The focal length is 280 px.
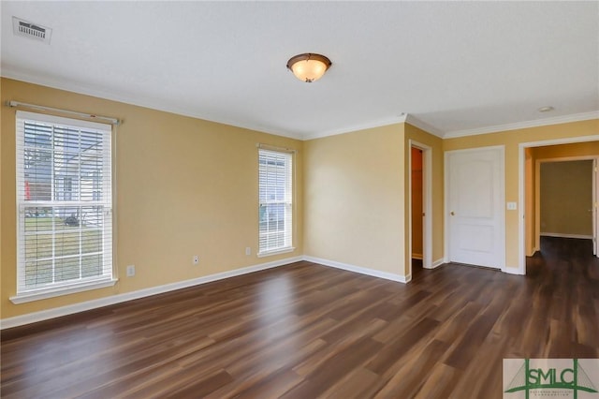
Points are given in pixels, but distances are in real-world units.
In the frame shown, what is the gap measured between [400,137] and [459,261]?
9.11ft

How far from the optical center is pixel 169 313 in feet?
10.2

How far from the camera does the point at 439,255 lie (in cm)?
527

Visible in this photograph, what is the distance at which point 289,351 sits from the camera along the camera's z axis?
7.74 ft

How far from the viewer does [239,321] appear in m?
2.90

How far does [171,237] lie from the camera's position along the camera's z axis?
382cm

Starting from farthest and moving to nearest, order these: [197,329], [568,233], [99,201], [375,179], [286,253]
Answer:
[568,233]
[286,253]
[375,179]
[99,201]
[197,329]

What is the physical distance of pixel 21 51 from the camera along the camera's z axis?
2379 millimetres

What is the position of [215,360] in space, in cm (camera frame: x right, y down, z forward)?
(-66, 127, 223)

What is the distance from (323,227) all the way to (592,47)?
4029 millimetres

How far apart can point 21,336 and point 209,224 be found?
221 centimetres

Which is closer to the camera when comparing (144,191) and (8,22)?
(8,22)

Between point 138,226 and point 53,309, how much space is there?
3.78ft

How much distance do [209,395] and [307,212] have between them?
4.02 m

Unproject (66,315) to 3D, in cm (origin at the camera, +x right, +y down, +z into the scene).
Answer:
(-250, 124, 303)

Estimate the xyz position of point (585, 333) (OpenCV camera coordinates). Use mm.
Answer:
(2650, 1245, 2617)

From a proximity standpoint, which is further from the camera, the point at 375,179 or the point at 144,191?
the point at 375,179

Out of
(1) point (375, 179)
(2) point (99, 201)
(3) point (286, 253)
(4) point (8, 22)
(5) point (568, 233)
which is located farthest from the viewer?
(5) point (568, 233)

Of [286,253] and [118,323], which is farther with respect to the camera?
[286,253]

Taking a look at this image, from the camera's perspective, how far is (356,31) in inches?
81.0

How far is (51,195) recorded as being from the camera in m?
2.95

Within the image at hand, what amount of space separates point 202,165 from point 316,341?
2.87 m

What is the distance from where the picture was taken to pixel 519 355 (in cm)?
228
